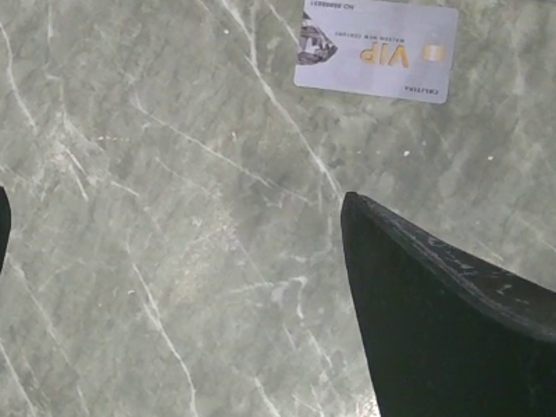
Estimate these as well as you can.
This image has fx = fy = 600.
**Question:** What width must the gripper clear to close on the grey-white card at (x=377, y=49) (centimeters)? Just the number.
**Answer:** 5.4

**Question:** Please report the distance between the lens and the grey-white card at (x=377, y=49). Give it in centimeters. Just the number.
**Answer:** 34.3

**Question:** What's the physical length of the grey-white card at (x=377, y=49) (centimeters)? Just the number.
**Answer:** 8.4

